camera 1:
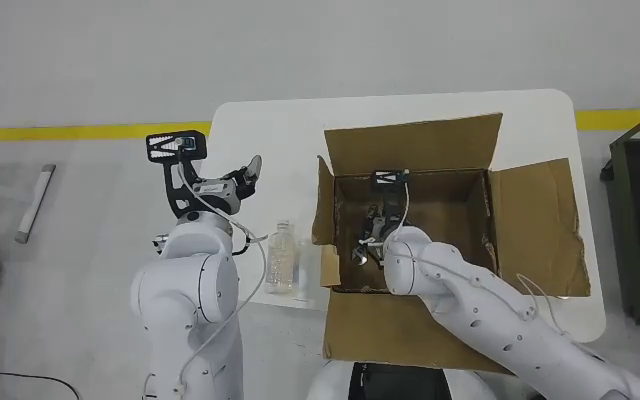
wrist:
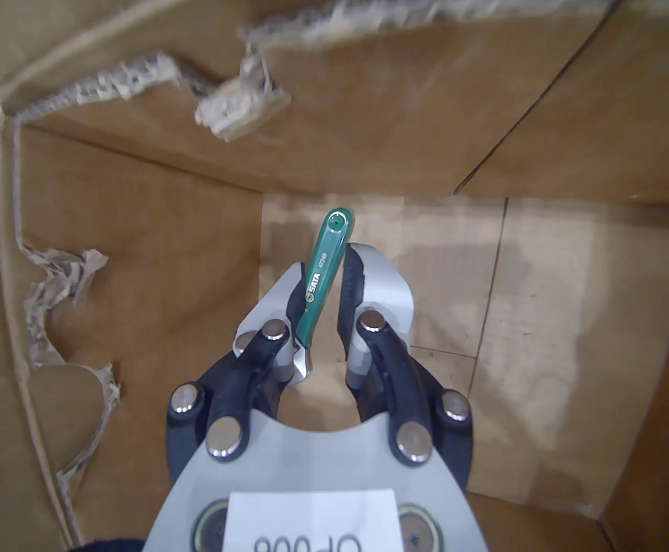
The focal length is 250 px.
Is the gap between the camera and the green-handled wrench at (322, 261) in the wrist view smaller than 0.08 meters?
no

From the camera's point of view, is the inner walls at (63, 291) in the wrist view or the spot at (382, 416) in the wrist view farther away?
The inner walls at (63, 291) in the wrist view is the farther one.

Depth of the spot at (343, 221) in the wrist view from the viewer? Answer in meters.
It's roughly 0.184 meters from the lens.

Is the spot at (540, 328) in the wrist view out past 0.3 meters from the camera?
no

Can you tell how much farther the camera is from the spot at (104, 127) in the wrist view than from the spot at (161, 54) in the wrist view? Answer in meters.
I'd say 0.033 meters.

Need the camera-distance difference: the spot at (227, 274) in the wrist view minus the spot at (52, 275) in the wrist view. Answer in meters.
The gap is 0.094 meters.

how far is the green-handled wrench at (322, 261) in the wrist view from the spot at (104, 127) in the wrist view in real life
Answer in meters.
Just about 0.141 meters.

